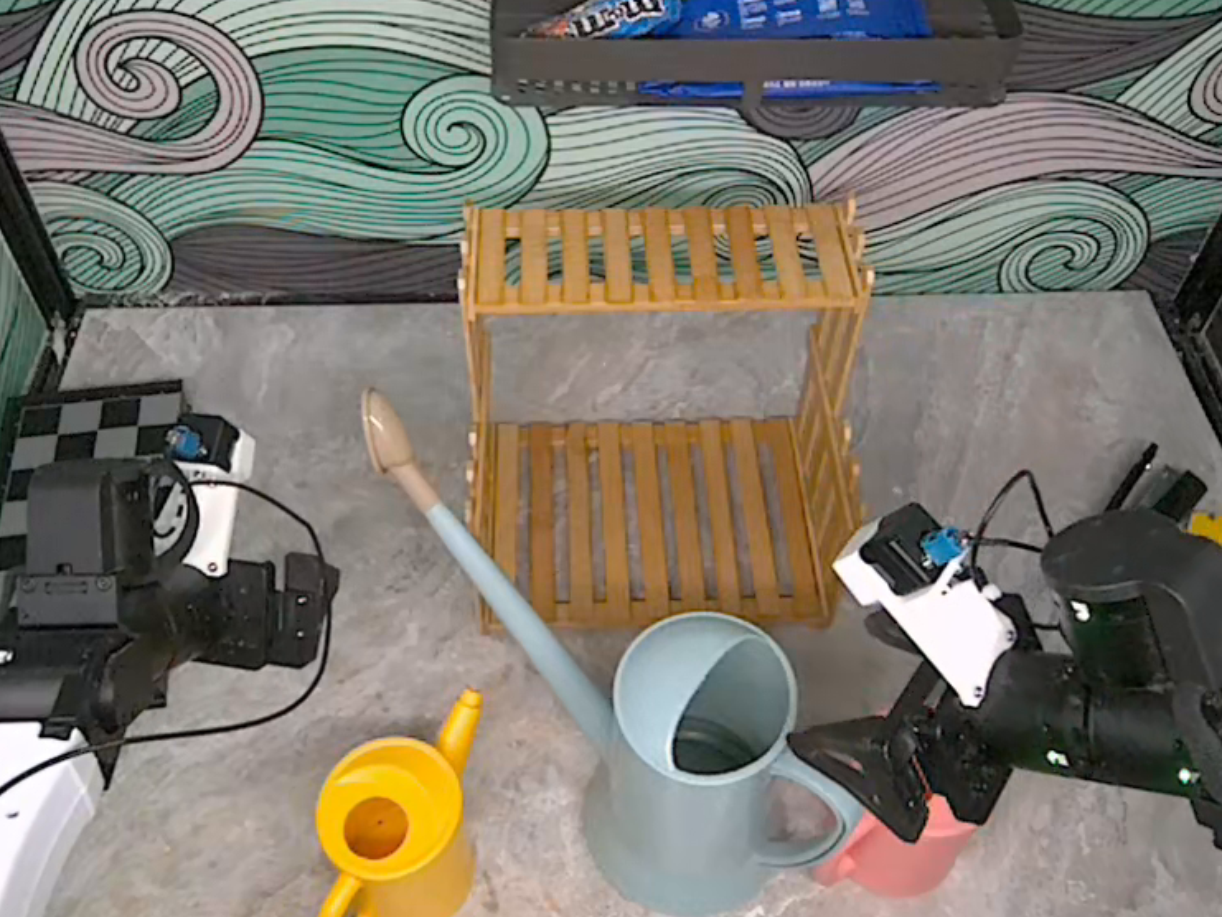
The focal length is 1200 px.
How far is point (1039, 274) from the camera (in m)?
1.25
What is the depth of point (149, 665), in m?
0.59
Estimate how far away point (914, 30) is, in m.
0.94
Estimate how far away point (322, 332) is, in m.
1.22
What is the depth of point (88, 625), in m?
0.59
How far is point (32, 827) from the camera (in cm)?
48.9
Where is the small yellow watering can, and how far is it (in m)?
(396, 848), 0.759 m
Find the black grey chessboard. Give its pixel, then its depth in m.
(129, 424), 1.088 m
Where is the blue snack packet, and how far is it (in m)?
(893, 9), 0.940 m
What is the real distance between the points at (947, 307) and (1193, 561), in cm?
79.4
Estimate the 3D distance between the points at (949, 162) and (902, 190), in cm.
5.1
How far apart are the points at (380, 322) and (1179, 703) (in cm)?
88.8
